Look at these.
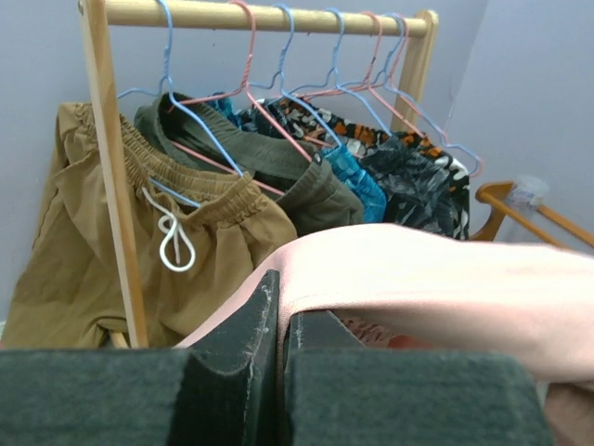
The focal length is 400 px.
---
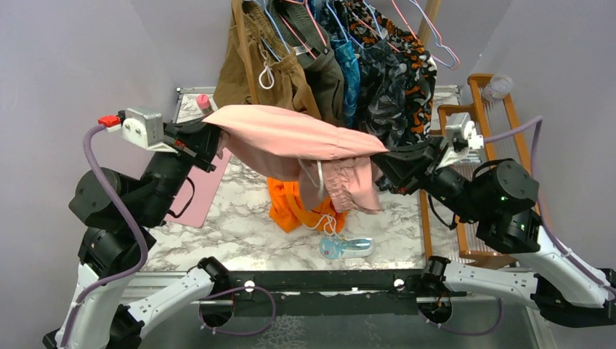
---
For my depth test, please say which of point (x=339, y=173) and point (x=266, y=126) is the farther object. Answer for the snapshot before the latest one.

Point (x=266, y=126)

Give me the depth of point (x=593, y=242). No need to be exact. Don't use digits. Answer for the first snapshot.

Sixty-seven centimetres

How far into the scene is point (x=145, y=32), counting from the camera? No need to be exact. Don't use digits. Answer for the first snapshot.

Sixty centimetres

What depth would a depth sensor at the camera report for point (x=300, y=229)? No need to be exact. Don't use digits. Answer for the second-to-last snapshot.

Fifty-two centimetres

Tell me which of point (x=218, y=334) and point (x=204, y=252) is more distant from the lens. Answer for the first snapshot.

Point (x=204, y=252)

